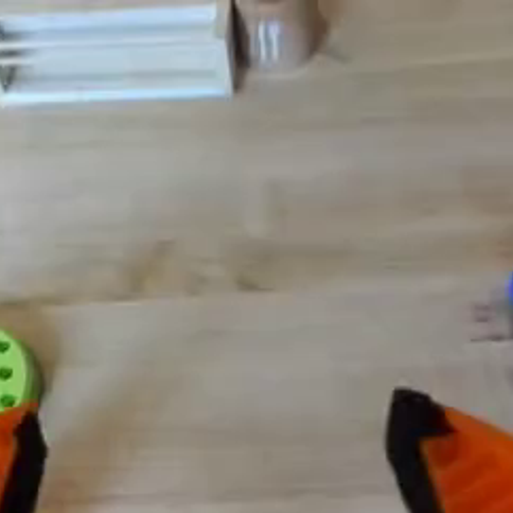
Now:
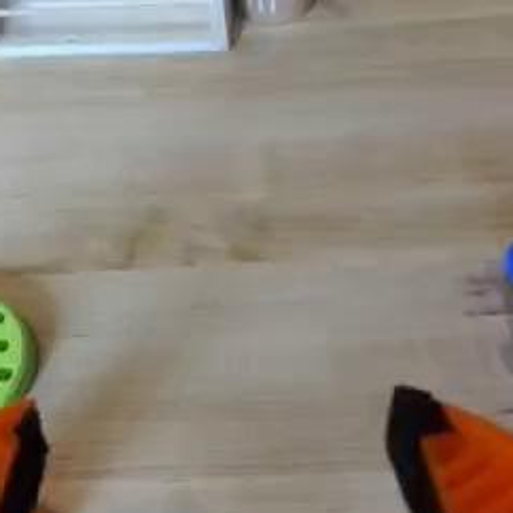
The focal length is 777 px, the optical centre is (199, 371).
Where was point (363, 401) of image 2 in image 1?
[369, 426]
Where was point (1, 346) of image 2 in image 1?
[4, 374]
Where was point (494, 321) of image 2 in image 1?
[501, 346]
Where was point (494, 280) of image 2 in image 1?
[500, 307]
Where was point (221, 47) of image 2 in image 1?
[225, 92]
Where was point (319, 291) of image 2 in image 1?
[323, 319]
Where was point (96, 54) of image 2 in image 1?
[104, 98]
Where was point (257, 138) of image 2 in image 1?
[261, 174]
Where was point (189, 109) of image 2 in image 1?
[194, 148]
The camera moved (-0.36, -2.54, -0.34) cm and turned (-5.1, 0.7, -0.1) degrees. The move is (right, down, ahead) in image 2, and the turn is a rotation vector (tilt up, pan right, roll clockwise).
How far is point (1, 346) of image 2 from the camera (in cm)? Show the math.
Match in image 1: (4, 374)
Lens distortion: small
Corrected for the turn = (4, 374) rotated by (5.1, -0.7, 0.1) degrees = (-7, 304)
Disparity in y = 304 − 346 = -42 px
Pixels from centre = 304 − 371 = -67 px
Depth = (focal length × move down − pixels from centre × move ahead) ÷ disparity = (777 × (-2.54) − (-67) × (-0.34)) ÷ (-42) = (-1973.58 − 22.78) ÷ (-42) = -1996.36 ÷ (-42) = 47.5 cm
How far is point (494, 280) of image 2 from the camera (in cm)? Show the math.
Match in image 1: (500, 307)
Lens distortion: small
Corrected for the turn = (500, 307) rotated by (5.1, -0.7, 0.1) degrees = (493, 238)
Disparity in y = 238 − 280 = -42 px
Pixels from centre = 238 − 371 = -133 px
Depth = (focal length × move down − pixels from centre × move ahead) ÷ disparity = (777 × (-2.54) − (-133) × (-0.34)) ÷ (-42) = (-1973.58 − 45.22) ÷ (-42) = -2018.8 ÷ (-42) = 48.1 cm
